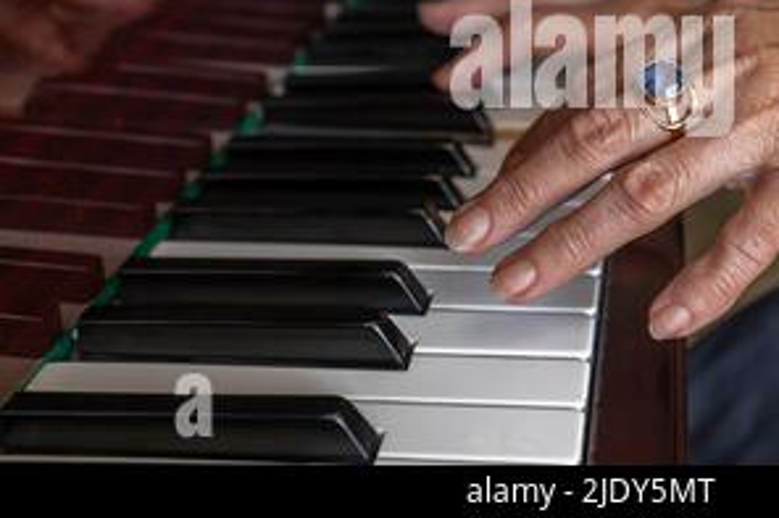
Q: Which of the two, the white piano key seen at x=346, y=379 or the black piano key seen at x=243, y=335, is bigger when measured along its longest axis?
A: white piano key
